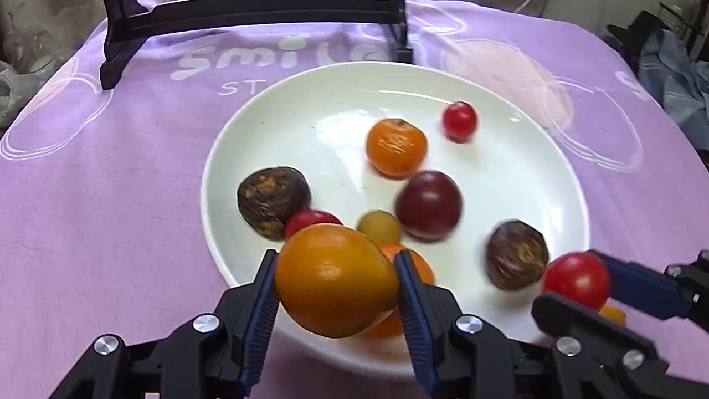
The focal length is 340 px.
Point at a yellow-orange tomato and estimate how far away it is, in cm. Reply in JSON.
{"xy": [395, 144], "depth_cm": 21.9}
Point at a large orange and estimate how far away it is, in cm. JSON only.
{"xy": [336, 282], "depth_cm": 9.2}
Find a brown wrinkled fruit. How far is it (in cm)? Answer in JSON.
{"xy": [518, 257], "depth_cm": 16.8}
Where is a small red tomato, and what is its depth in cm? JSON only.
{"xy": [579, 277], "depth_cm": 10.1}
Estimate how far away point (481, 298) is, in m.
0.175
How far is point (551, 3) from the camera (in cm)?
86.2
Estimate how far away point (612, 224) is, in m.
0.216
